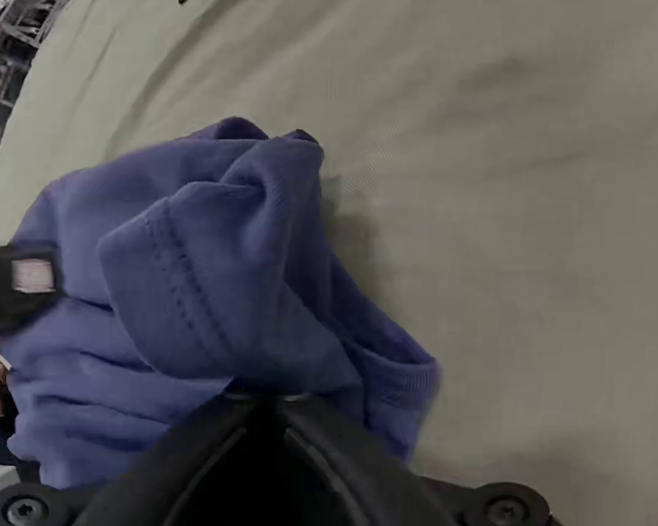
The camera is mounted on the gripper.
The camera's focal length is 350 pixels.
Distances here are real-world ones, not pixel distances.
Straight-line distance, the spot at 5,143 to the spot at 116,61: 81.5 cm.
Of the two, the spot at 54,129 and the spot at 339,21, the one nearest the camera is the spot at 339,21.
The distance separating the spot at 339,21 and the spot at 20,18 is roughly 210.9 cm.
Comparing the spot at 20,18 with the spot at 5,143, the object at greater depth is the spot at 20,18.
